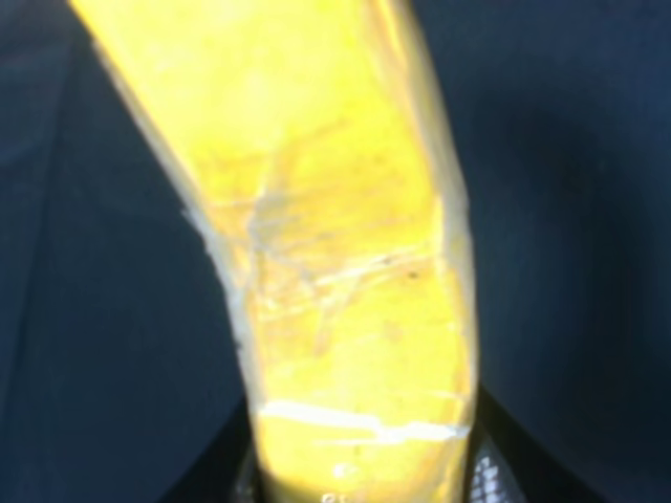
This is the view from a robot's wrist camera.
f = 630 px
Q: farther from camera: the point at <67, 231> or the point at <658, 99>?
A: The point at <67, 231>
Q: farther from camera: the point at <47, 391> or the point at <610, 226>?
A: The point at <47, 391>
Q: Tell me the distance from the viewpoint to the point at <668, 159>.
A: 0.251 meters
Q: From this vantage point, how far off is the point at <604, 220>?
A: 0.260 meters
